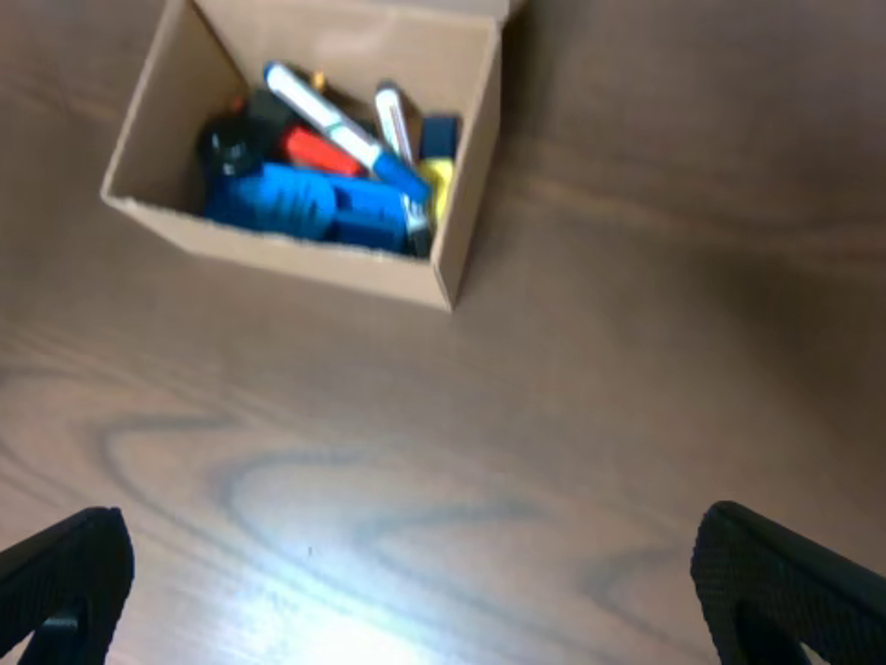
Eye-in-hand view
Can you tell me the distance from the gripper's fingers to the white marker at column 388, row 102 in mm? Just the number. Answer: 336
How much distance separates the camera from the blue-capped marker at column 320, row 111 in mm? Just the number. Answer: 375
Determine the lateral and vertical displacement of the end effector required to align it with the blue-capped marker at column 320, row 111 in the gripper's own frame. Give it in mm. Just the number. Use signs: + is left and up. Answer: 56, 40
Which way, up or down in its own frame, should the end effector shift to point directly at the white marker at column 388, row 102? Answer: up
